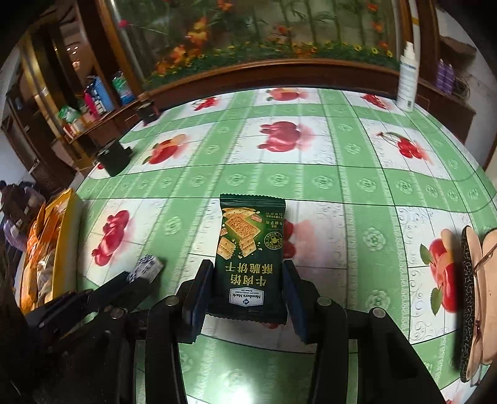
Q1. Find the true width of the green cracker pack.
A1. 43 mm

